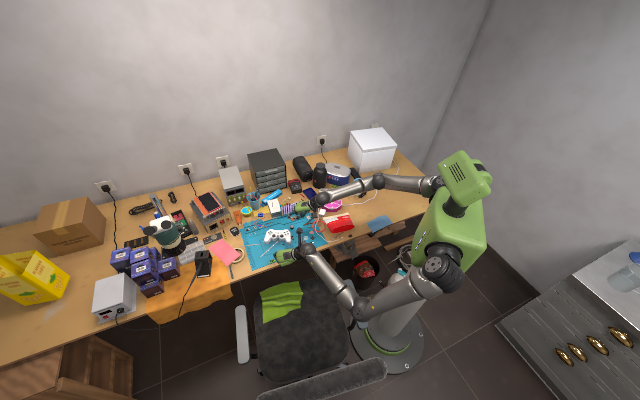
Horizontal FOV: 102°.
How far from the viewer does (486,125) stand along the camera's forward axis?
2.133 meters

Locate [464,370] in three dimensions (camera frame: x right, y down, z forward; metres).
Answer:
(0.983, 1.160, 1.768)

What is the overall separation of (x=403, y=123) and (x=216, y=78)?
1599 millimetres

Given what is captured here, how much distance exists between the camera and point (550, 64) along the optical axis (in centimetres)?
165.0

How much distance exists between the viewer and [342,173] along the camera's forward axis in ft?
5.970

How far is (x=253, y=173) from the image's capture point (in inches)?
67.17

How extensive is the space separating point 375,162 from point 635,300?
59.52 inches

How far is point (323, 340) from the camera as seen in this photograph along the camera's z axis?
1.426 metres

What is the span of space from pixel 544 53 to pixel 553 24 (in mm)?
155

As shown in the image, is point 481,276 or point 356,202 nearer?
point 356,202

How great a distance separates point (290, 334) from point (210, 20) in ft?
5.485

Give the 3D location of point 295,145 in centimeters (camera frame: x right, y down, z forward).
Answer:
(-18.8, -41.9, 200.0)

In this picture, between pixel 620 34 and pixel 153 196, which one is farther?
pixel 620 34

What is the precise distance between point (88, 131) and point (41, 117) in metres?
0.173

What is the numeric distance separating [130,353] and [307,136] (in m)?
1.933

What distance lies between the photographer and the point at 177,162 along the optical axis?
1692 mm

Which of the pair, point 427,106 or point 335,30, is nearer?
point 335,30

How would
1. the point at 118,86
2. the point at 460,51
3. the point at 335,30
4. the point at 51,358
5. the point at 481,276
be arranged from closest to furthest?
1. the point at 51,358
2. the point at 118,86
3. the point at 335,30
4. the point at 460,51
5. the point at 481,276

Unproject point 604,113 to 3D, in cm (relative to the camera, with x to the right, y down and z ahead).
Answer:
(162.8, -49.5, 148.8)

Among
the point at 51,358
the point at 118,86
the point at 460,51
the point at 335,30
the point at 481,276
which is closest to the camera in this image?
the point at 51,358

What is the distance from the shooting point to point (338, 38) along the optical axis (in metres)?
1.587

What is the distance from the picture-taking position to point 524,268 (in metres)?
2.166

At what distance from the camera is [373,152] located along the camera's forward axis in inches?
73.79
